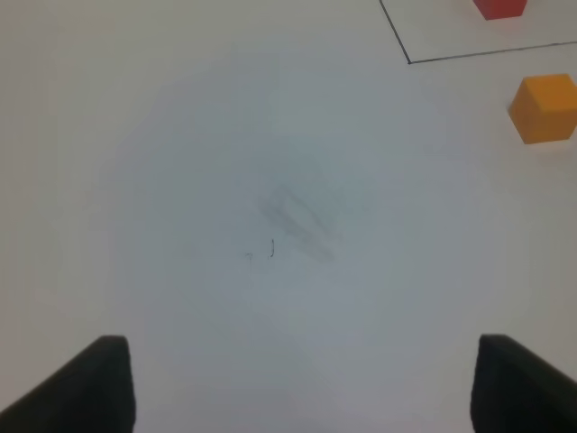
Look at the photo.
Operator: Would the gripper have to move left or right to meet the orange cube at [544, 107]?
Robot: right
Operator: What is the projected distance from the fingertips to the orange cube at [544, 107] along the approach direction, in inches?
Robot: It's 13 in.
